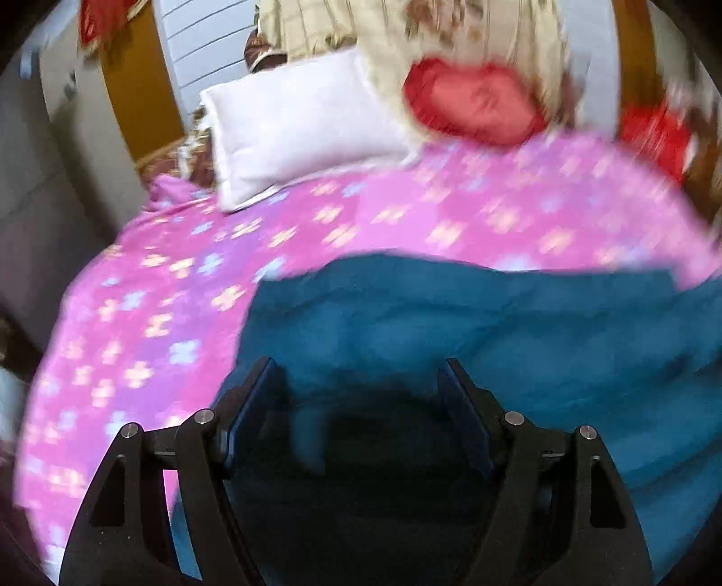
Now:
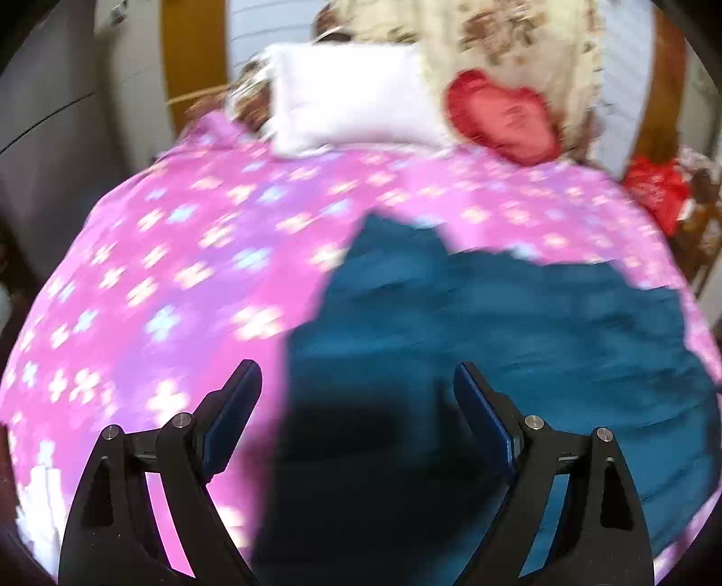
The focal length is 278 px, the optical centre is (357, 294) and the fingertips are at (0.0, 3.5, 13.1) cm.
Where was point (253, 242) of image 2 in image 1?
[187, 329]
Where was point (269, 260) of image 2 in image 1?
[199, 350]
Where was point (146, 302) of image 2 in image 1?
[108, 400]
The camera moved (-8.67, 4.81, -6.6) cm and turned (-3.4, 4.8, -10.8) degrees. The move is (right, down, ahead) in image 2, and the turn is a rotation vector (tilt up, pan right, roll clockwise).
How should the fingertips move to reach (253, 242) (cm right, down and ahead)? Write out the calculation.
Match in image 1: (187, 329)
Lens distortion: too large to triangulate
Depth ≈ 31.5 cm
Right of the camera ≈ -12.5 cm
Down from the camera ≈ -6.2 cm
From the fingertips = (right, down, depth) − fingertips = (-12.5, -6.2, 31.5) − (0.0, 3.5, 13.1) = (-12.5, -9.7, 18.4) cm
Would the fingertips close on that exact spot? no
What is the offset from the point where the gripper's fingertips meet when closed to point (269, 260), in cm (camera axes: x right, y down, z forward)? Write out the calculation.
Match in image 1: (199, 350)
Lens distortion: too large to triangulate
Depth ≈ 29.5 cm
Right of the camera ≈ -9.7 cm
Down from the camera ≈ -3.7 cm
From the fingertips = (right, down, depth) − fingertips = (-9.7, -3.7, 29.5) − (0.0, 3.5, 13.1) = (-9.7, -7.2, 16.4) cm
Would the fingertips close on that exact spot? no
